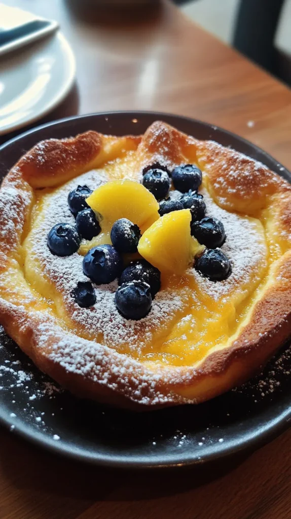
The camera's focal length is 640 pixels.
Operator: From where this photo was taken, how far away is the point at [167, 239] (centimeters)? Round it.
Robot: Roughly 30 cm.
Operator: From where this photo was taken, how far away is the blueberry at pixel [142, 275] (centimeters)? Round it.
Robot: Roughly 30 cm.
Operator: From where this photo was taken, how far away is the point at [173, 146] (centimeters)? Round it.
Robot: Roughly 37 cm.
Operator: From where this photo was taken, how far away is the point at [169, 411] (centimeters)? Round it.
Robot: Roughly 28 cm.
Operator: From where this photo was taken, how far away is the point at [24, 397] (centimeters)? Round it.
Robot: Roughly 27 cm.
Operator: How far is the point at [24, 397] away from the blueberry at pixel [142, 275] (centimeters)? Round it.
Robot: Roughly 8 cm.
